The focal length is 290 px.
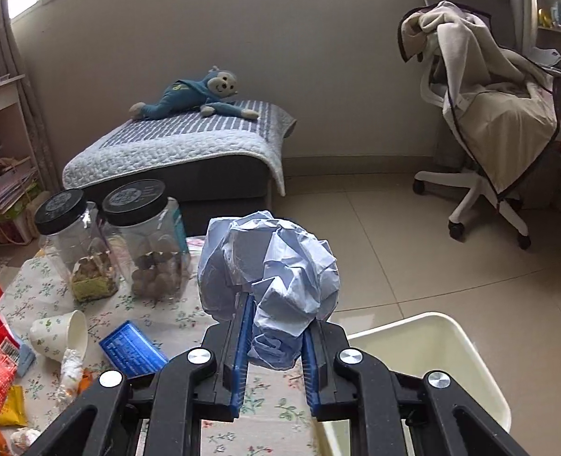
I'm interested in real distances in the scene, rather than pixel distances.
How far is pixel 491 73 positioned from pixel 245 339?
105.3 centimetres

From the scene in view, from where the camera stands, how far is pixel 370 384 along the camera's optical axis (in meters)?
0.065

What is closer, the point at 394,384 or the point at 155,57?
the point at 394,384

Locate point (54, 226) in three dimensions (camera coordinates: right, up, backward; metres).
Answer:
(-0.305, 0.004, -0.303)

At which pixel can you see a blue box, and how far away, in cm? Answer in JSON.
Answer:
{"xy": [131, 348], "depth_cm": 28.7}

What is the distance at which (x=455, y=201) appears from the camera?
108.6 cm

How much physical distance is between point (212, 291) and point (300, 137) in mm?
1155

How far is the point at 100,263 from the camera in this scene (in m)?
0.380

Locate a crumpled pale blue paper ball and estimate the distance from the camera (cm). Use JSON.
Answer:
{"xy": [271, 281], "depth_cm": 10.6}

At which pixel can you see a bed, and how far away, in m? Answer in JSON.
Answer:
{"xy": [183, 149], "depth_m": 0.593}

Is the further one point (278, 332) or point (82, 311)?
point (82, 311)

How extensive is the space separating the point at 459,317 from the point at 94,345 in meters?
0.804

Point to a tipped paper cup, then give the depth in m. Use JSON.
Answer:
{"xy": [59, 335], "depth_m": 0.279}

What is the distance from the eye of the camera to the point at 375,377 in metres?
0.067

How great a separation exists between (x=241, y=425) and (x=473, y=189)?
3.592ft

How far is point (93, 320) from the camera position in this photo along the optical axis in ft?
1.173

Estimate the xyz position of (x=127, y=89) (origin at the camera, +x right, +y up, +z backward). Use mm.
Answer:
(-642, 583, -996)

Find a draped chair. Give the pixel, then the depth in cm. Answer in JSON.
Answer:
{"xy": [492, 135], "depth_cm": 60.3}

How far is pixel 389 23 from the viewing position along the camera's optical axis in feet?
2.991

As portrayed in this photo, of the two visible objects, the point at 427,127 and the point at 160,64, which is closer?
the point at 160,64

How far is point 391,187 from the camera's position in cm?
118.6

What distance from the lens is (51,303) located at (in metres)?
0.379

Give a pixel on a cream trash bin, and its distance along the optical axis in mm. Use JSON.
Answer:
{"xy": [426, 366], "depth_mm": 380}
